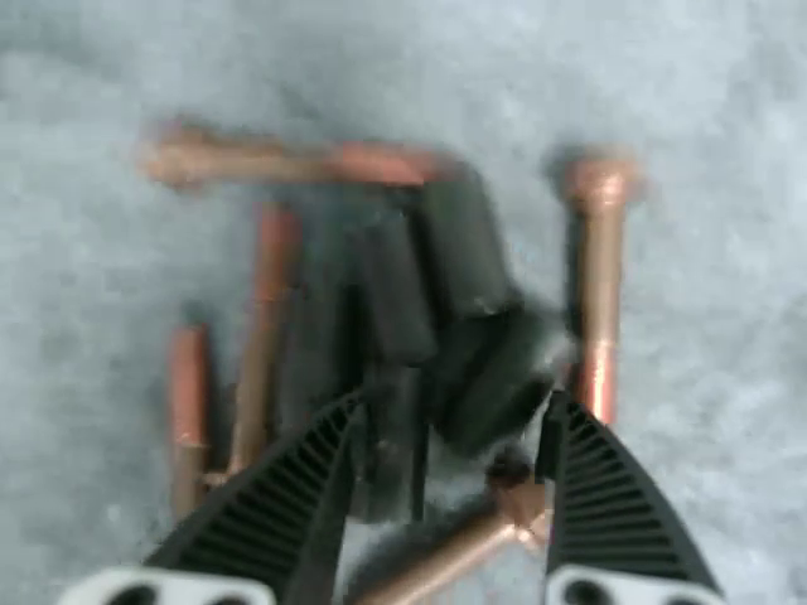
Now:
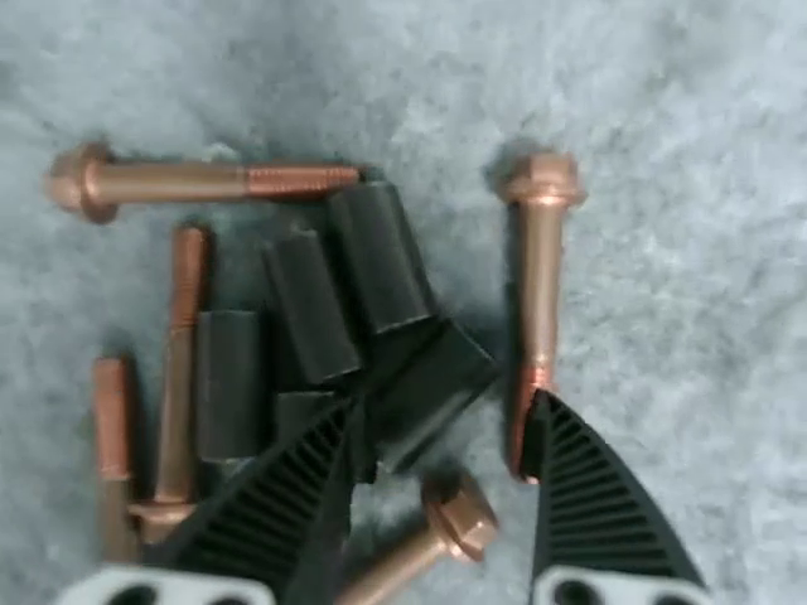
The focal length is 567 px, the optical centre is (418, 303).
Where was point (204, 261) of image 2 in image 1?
[286, 241]
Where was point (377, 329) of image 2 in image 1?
[457, 316]
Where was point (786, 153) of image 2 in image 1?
out of view
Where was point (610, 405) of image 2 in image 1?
[682, 401]
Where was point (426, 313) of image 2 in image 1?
[504, 303]
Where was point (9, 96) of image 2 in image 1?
[101, 72]
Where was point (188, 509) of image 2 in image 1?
hidden
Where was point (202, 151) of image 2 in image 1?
[288, 135]
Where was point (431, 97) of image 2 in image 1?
[516, 92]
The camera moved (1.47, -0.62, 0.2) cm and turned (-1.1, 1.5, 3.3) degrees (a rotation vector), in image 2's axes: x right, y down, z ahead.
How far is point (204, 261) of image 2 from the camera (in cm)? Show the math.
Same point in image 1: (286, 241)
Lens distortion: small
Corrected for the turn = (286, 241) rotated by (1.1, -1.5, -3.3) degrees = (266, 238)
Disparity in x = 266 - 204 = 62 px
Pixels from centre = 266 - 418 = -152 px
Depth = (focal length * move right - pixels from centre * move ahead) / disparity = (567 * 1.47 - (-152) * 0.2) / 62 = (833.49 - (-30.4)) / 62 = 863.89 / 62 = 13.9 cm
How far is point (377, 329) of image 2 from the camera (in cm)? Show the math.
Same point in image 1: (457, 316)
Lens distortion: small
Corrected for the turn = (457, 316) rotated by (1.1, -1.5, -3.3) degrees = (442, 303)
Disparity in x = 442 - 377 = 65 px
Pixels from centre = 442 - 418 = 24 px
Depth = (focal length * move right - pixels from centre * move ahead) / disparity = (567 * 1.47 - 24 * 0.2) / 65 = (833.49 - 4.8) / 65 = 828.69 / 65 = 12.7 cm
